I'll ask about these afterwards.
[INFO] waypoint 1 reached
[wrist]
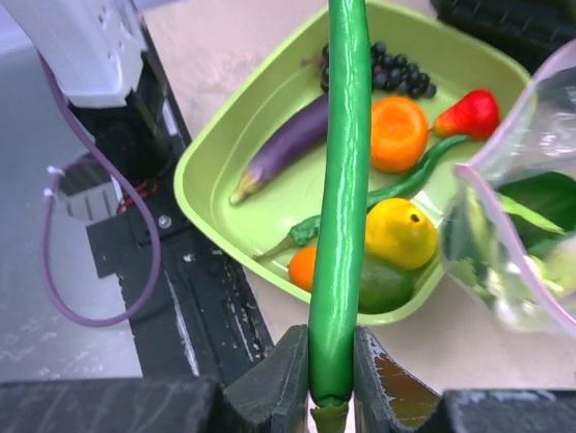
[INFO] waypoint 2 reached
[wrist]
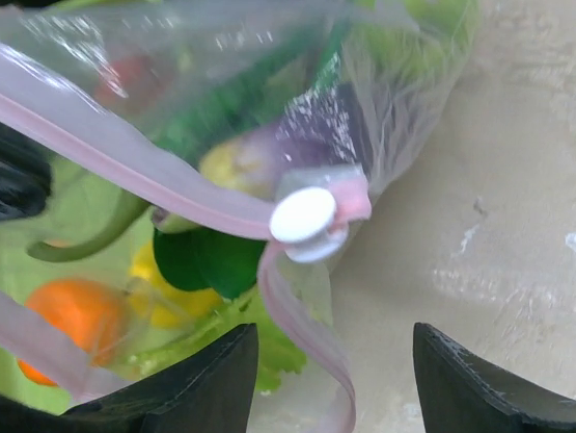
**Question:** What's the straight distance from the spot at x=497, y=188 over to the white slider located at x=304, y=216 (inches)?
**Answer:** 10.4 in

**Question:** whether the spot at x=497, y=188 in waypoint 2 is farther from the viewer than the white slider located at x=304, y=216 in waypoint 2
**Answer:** yes

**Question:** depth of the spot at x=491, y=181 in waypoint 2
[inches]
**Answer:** 12.5 in

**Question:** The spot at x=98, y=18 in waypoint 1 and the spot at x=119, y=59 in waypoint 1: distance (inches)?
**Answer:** 1.4 in

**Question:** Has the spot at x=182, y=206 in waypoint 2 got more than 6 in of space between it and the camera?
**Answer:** no

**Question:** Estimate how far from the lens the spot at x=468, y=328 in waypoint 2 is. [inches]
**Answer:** 12.1 in

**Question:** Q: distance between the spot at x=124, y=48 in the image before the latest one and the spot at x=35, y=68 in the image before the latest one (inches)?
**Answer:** 12.4 in

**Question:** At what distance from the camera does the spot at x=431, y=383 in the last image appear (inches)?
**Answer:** 4.6 in

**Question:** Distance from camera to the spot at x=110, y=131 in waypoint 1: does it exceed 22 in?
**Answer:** no

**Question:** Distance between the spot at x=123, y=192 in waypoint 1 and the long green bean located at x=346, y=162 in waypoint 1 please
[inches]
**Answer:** 17.1 in

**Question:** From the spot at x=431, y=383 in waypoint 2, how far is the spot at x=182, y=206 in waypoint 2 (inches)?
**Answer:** 3.1 in

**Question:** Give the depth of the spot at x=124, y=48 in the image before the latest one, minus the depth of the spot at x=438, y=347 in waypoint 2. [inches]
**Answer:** 11.3 in

